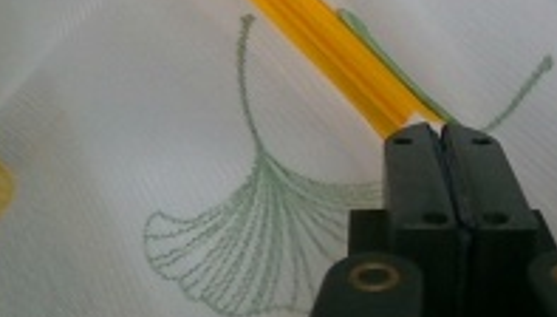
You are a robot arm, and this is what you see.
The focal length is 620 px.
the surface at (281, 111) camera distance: 136 mm
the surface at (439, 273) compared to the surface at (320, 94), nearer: the surface at (439, 273)
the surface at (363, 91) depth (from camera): 131 mm
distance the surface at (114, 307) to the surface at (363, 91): 65 mm
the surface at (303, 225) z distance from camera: 130 mm
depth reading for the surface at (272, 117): 135 mm
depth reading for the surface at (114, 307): 124 mm
